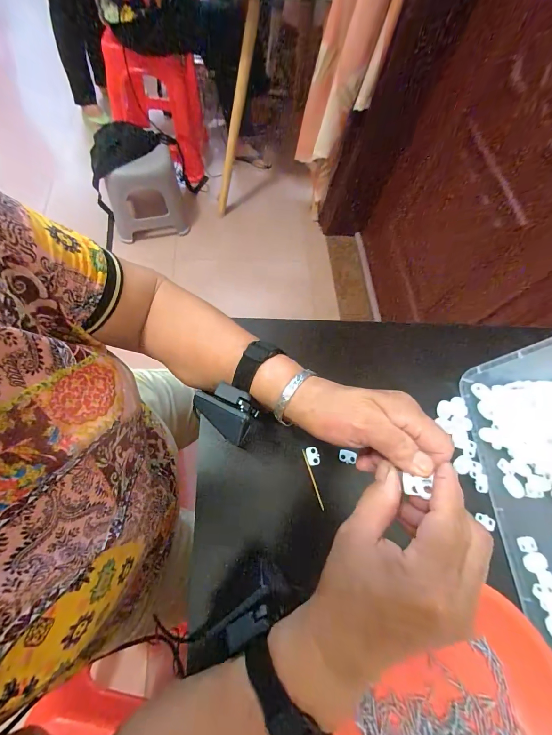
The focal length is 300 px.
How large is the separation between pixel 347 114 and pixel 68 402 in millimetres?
1278

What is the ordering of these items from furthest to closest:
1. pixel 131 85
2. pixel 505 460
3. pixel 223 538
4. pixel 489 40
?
pixel 131 85 > pixel 489 40 > pixel 505 460 > pixel 223 538

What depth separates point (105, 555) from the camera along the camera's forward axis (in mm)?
219

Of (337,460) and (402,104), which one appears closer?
(337,460)

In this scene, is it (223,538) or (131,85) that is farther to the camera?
(131,85)

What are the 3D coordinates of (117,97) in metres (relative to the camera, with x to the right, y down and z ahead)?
(-0.715, -1.194, 1.259)

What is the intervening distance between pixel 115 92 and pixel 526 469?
73.14 inches

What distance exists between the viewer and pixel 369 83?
94.8cm

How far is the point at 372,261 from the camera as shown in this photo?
61.18 inches

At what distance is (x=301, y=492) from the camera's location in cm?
32.3

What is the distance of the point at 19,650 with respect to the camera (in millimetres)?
161

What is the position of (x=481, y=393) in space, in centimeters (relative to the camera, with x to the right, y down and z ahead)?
(23.3, 3.0, 37.8)

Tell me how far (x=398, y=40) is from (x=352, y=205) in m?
0.562

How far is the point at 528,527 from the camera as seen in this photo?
1.092 feet

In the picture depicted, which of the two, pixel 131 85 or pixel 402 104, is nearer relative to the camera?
pixel 402 104

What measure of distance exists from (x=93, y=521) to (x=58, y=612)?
0.053 meters

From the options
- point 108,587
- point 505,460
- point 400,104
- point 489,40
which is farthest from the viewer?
point 400,104

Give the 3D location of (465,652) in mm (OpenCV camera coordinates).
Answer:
(162, 250, 286)

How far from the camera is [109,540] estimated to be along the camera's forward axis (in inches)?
8.64

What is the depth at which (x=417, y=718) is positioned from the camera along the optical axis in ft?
0.856

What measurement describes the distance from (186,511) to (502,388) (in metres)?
0.539

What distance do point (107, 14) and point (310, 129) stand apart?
30.47 inches

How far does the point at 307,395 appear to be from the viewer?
0.822 ft
